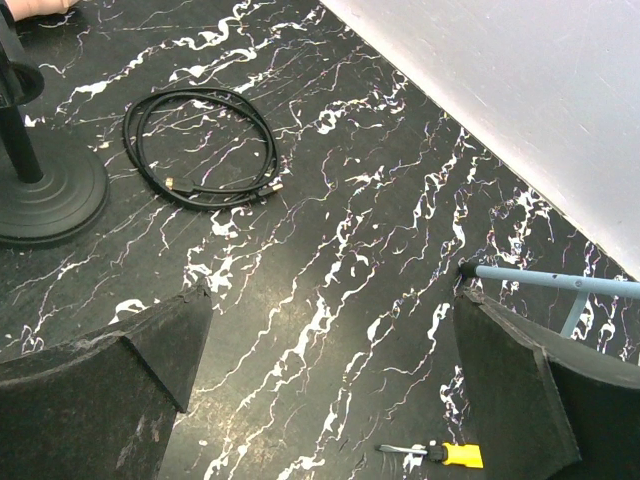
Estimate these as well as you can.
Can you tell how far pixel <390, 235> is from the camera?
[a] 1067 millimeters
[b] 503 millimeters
[b] 503 millimeters
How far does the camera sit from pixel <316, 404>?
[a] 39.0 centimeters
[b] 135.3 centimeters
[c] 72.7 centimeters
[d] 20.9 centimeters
[a] 39.0 centimeters
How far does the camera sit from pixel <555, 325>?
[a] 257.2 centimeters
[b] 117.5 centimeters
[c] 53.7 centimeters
[c] 53.7 centimeters
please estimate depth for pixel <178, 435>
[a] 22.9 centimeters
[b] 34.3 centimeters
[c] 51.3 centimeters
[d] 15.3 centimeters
[b] 34.3 centimeters
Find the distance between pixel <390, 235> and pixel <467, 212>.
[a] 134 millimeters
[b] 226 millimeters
[a] 134 millimeters
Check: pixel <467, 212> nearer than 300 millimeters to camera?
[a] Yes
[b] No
[b] No
